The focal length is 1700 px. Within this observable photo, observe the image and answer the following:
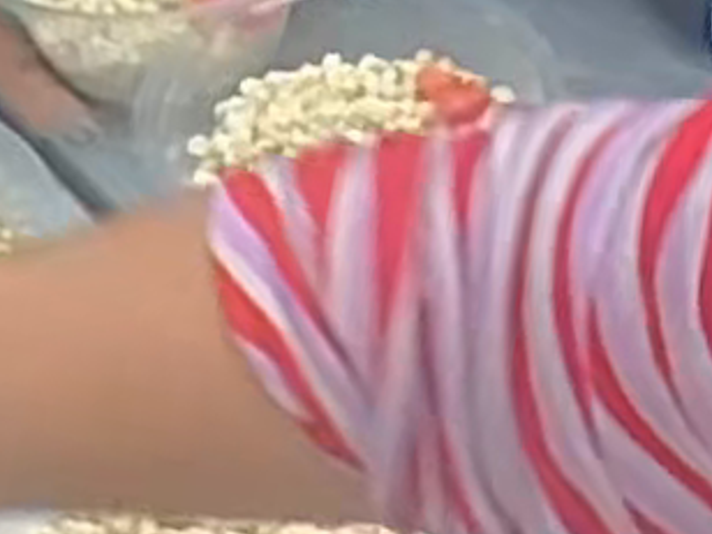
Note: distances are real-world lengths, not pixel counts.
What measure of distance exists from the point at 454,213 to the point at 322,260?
1.16 inches

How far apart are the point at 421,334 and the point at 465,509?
4.2 centimetres

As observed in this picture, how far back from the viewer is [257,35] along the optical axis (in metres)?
0.780

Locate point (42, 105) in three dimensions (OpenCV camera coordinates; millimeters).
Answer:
(-146, -76, 805)

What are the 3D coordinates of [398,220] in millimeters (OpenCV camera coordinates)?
(9, -10, 362)

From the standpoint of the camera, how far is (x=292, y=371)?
357 mm

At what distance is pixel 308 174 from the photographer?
1.224 ft

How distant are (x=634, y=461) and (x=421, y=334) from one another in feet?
0.171

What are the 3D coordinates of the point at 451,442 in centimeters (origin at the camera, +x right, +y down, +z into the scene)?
(2.0, 3.7, 35.9)

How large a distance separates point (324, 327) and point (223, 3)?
1.433 feet

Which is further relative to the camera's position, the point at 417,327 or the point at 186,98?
the point at 186,98

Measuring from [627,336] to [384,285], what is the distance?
0.062 metres

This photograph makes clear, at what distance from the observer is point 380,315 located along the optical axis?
0.353m

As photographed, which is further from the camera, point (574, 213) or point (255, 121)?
point (255, 121)

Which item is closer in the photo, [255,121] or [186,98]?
[255,121]

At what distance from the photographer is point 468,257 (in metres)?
0.351

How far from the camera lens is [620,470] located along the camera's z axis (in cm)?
32.9

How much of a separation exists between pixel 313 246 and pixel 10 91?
484 millimetres

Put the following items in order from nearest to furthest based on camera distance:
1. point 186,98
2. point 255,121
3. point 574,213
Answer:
point 574,213
point 255,121
point 186,98

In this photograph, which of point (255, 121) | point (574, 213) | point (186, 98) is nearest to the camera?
point (574, 213)

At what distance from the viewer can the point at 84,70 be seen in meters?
0.798

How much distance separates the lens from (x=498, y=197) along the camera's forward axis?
0.354m

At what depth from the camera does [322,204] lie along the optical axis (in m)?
0.368
